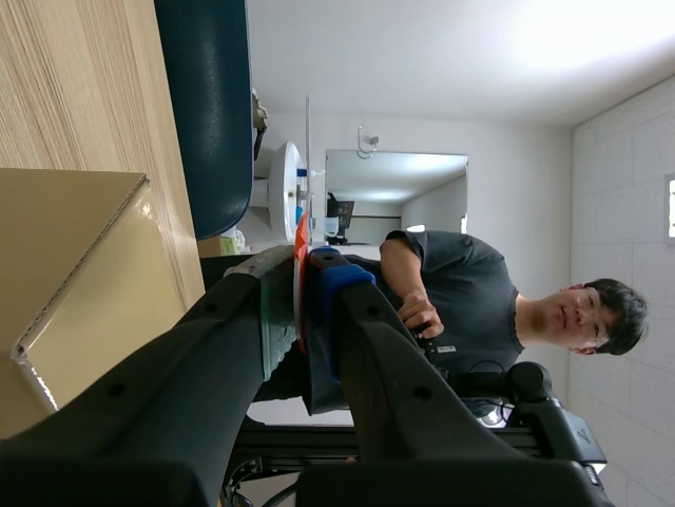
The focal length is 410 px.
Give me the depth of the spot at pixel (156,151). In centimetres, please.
43.9
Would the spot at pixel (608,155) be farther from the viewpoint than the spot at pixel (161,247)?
Yes
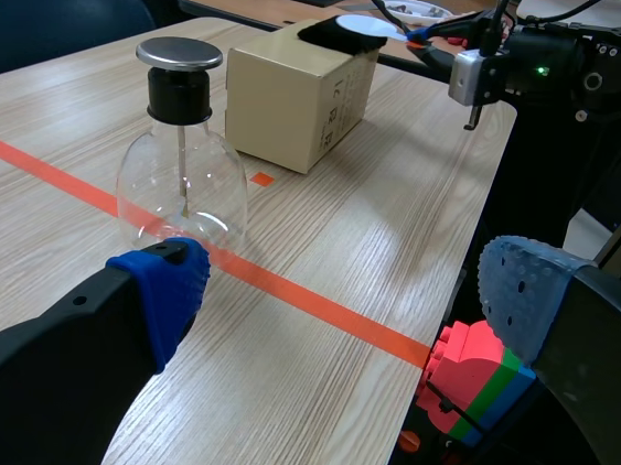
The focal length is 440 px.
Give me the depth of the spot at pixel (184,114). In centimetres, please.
26.6
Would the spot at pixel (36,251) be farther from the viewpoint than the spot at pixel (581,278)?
Yes
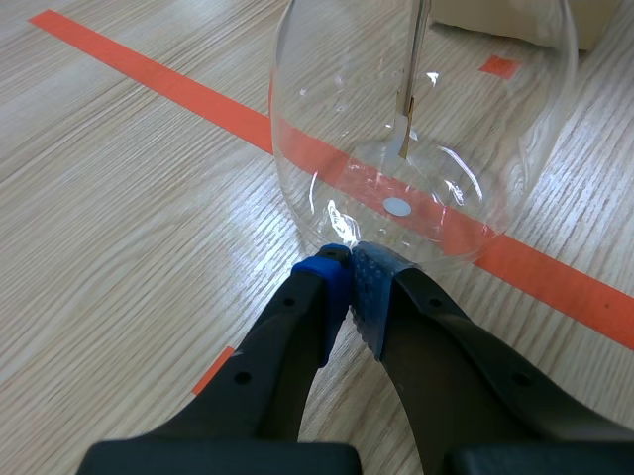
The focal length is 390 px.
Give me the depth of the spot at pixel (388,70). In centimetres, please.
22.5
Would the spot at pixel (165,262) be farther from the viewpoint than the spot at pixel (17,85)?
No
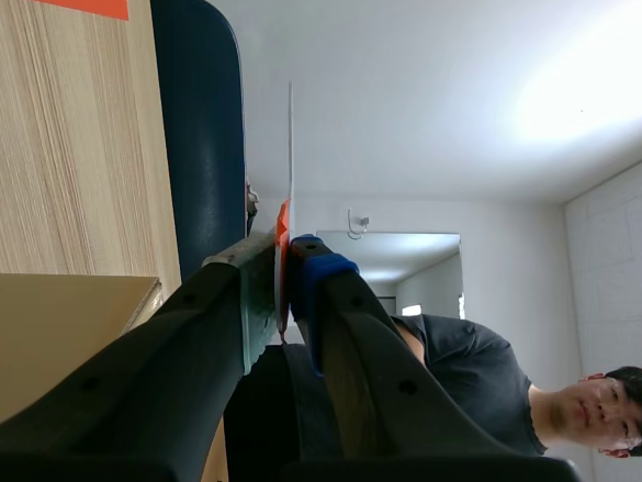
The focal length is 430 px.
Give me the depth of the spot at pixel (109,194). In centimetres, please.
37.0
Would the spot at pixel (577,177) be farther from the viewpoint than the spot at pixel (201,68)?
Yes
